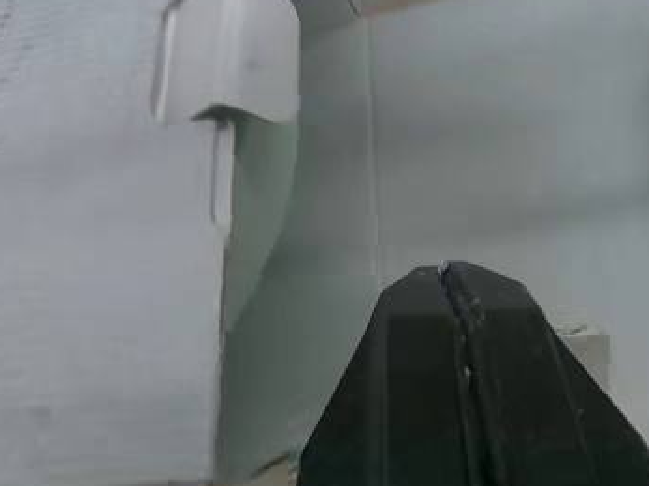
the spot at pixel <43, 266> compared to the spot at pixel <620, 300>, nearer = the spot at pixel <43, 266>
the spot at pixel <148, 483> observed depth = 3.7 inches
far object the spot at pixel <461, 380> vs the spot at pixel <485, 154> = the spot at pixel <485, 154>
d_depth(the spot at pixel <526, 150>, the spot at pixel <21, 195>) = 2.9 inches
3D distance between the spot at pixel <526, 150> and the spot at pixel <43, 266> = 5.0 inches
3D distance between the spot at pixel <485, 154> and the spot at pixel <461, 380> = 5.4 inches
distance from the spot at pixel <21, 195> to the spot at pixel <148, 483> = 2.0 inches
